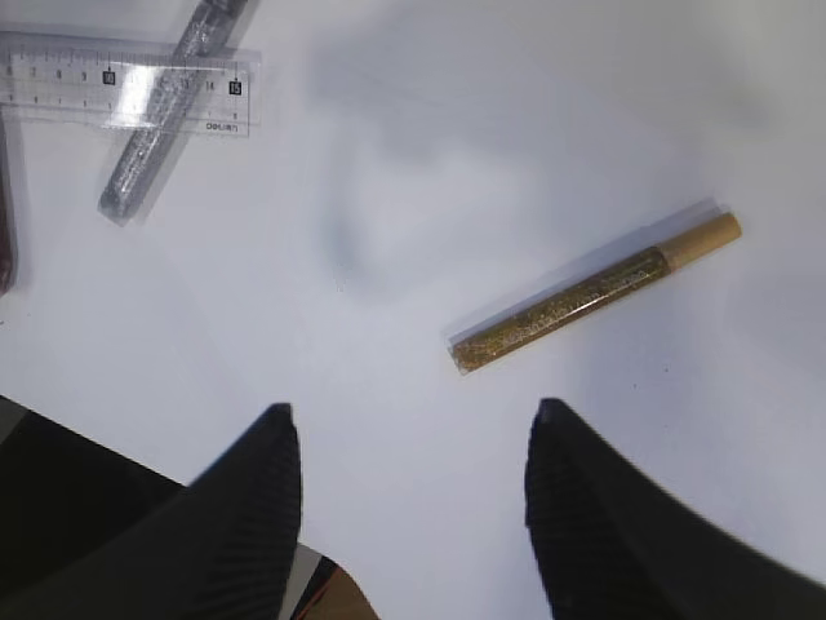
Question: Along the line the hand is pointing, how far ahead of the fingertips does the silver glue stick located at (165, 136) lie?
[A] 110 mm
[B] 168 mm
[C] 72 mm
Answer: B

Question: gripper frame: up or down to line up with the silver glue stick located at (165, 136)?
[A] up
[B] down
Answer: A

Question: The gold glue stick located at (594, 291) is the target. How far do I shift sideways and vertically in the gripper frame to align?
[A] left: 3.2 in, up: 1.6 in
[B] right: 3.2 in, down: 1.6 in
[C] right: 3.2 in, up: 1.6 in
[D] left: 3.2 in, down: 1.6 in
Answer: B

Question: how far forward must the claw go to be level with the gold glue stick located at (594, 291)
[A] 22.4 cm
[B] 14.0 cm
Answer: B

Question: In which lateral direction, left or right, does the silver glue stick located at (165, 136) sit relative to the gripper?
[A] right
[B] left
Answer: B

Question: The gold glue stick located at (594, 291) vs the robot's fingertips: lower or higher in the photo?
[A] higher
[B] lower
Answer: A

